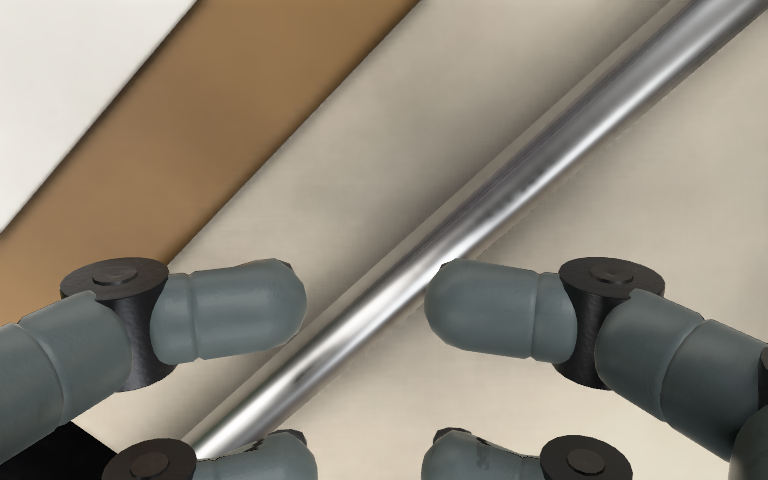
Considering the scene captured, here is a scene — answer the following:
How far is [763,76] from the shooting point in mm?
134

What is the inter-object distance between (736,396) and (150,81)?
114 mm

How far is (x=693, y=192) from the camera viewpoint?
0.467ft

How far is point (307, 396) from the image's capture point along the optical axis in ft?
0.480

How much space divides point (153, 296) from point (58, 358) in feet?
0.054

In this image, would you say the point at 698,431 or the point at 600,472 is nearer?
the point at 698,431

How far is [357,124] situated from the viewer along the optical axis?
136 millimetres

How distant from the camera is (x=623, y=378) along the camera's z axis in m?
0.092

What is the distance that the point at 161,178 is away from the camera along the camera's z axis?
0.135 meters

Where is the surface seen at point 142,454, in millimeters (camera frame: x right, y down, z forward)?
(-44, 39, 117)

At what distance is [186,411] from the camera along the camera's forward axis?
16.2 centimetres

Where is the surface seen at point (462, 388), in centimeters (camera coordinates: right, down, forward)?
(2.0, 3.7, 16.0)

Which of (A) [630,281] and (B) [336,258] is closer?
(A) [630,281]

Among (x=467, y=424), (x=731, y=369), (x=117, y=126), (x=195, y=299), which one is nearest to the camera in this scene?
(x=731, y=369)

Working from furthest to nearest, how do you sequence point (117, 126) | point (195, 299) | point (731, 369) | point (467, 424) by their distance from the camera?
point (467, 424) > point (117, 126) > point (195, 299) > point (731, 369)

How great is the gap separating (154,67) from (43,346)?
6.4 cm

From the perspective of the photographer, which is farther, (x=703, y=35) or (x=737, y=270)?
(x=737, y=270)

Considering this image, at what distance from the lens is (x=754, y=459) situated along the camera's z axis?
6.6 cm

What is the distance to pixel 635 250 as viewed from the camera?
147mm

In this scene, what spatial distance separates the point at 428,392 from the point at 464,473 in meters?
0.044

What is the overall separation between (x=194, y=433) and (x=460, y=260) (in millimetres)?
85

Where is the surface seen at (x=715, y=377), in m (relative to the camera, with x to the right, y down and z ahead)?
(0.042, 0.017, 0.080)

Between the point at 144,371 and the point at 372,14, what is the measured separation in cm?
7.7
